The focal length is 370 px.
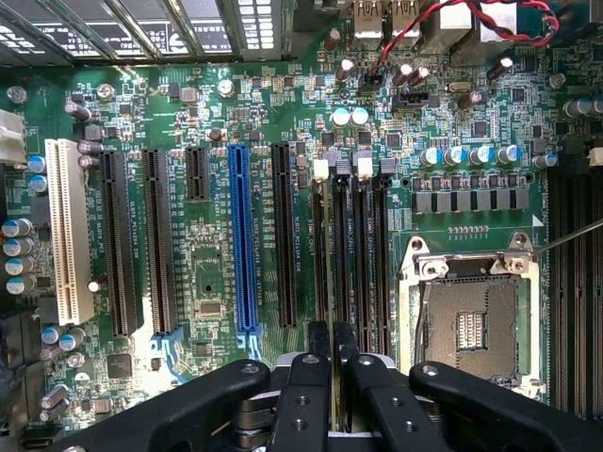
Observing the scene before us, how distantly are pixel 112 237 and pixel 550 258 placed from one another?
8.89 inches

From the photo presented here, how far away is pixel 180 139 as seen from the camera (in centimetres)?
18.4

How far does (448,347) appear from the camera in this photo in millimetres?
194

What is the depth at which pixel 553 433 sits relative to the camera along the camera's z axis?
0.073 meters

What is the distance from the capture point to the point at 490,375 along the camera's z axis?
19.6 centimetres

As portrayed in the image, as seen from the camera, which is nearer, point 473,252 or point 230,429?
point 230,429

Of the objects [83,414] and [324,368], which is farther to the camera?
[83,414]

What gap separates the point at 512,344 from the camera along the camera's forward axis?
0.645 ft

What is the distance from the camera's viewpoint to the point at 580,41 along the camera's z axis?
192 millimetres

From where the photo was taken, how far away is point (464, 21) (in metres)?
0.160

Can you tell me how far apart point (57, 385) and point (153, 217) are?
101mm

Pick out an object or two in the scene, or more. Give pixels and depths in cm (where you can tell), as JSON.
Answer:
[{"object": "motherboard", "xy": [218, 283], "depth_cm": 18.9}, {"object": "ram", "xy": [333, 340]}, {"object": "open CPU socket", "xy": [467, 319], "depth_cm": 19.4}]

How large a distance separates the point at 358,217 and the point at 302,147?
4.5 cm

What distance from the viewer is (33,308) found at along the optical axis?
7.07 inches

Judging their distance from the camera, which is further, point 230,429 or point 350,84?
point 350,84

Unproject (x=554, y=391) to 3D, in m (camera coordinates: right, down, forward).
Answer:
(0.138, 0.088, 0.200)

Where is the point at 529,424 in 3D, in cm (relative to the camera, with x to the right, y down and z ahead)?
(4.8, 4.1, 7.8)

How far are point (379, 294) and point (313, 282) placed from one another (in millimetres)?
34
